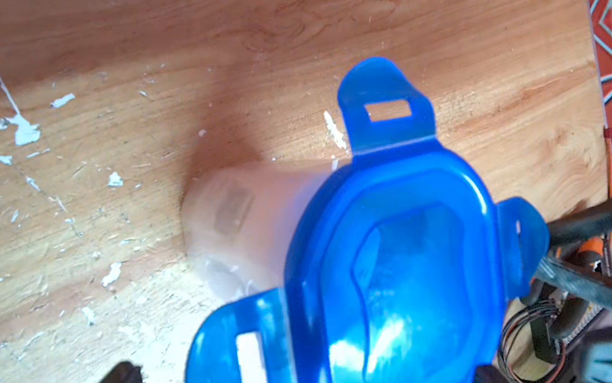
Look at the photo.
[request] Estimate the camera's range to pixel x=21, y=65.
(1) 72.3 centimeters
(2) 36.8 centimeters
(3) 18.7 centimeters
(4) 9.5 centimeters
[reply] 3
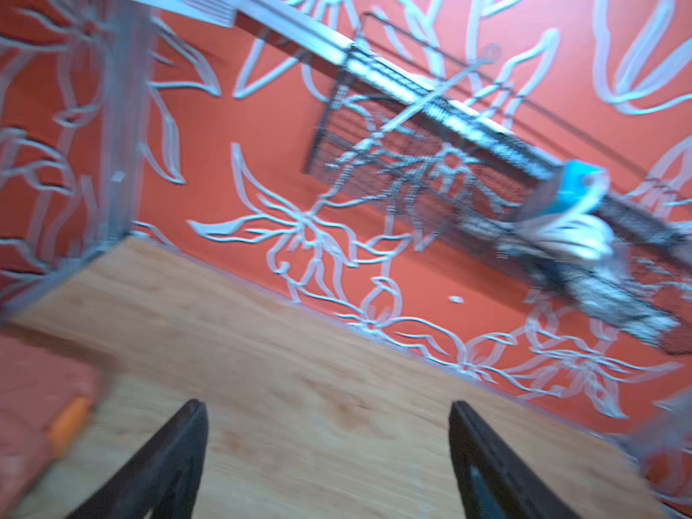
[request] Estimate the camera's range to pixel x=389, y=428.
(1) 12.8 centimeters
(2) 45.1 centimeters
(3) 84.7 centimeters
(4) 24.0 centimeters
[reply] 2
